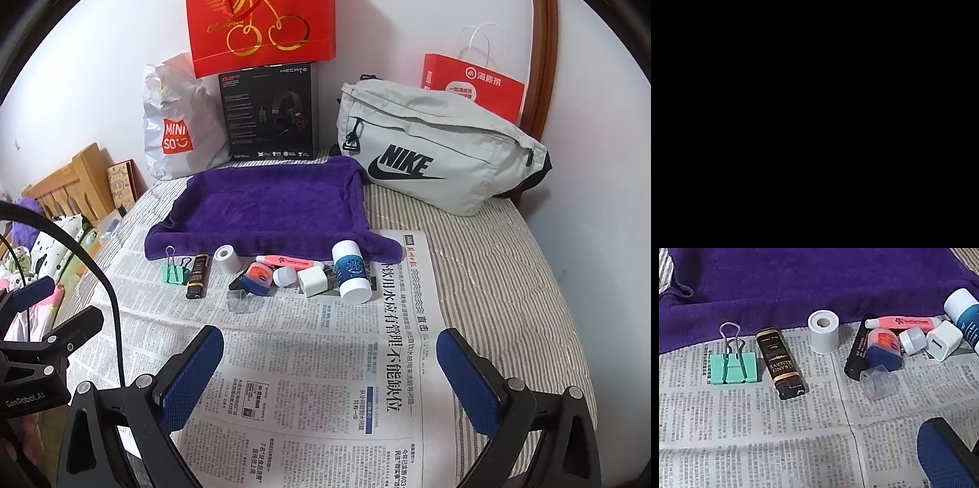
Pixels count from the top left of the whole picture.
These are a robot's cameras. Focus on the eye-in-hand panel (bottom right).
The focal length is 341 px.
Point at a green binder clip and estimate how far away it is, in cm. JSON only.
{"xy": [732, 364], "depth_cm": 30.0}
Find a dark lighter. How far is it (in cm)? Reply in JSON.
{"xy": [781, 364], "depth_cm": 30.4}
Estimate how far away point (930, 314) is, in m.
0.35
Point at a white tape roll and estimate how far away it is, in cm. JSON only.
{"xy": [824, 329], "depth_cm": 30.5}
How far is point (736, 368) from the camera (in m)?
0.30
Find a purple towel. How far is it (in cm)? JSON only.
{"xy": [815, 253], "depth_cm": 43.0}
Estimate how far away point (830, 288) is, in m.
0.38
